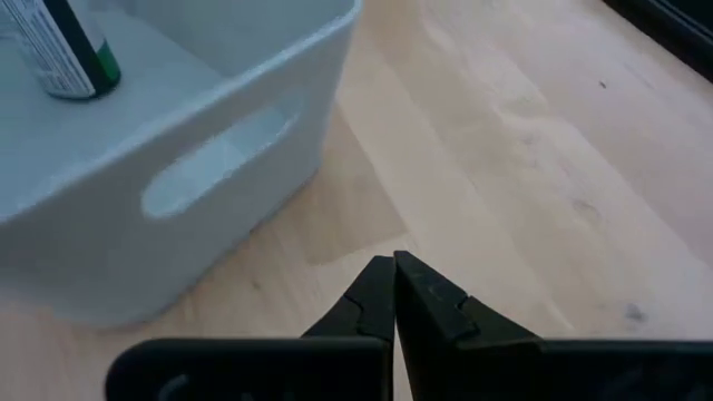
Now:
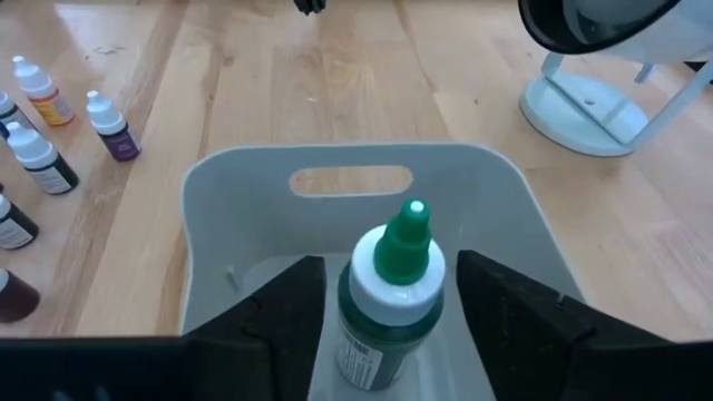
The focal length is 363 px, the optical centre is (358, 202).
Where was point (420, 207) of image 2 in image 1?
moved
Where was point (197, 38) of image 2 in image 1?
out of view
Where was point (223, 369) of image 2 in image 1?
on the gripper
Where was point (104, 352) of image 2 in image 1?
on the gripper
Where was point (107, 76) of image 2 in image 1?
out of view
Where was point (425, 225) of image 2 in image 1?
moved
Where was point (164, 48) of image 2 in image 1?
out of view
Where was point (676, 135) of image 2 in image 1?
out of view
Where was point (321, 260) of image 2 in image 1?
on the gripper
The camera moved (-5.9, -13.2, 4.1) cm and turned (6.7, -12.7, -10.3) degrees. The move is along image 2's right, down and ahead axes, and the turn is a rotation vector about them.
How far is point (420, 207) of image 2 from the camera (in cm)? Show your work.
Same point in image 1: it moved, so can't triangulate
Depth by eye ≈ 7.8 cm
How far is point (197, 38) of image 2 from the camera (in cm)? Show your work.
Same point in image 1: out of view, so can't triangulate
Depth by eye ≈ 35.6 cm
